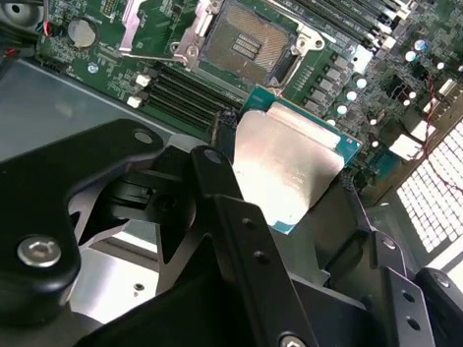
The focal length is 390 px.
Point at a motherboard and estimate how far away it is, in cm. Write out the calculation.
Location: (351, 34)
Endpoints: (40, 59), (462, 59)
Size in the image = 462 - 40 = 422 px
Actual size ≈ 33.0 cm
Distance from the camera = focal length * actual size / size in the image = 390 * 33.0 / 422 = 30.5 cm
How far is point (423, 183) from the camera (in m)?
0.302
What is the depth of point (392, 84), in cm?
31.3
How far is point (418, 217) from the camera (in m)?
0.292
